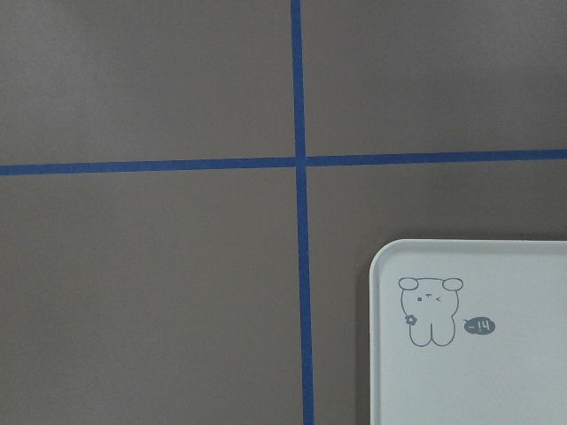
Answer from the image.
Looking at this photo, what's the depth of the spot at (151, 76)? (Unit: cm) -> I'd estimate 41.3 cm.
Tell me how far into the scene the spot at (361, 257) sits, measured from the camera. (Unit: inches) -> I'd say 15.3 in.
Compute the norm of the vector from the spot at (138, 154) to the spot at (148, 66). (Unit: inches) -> roughly 3.6 in
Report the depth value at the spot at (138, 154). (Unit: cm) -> 40.4 cm.
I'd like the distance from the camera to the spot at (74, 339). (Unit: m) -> Approximately 0.384 m.
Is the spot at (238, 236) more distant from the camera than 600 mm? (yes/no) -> no
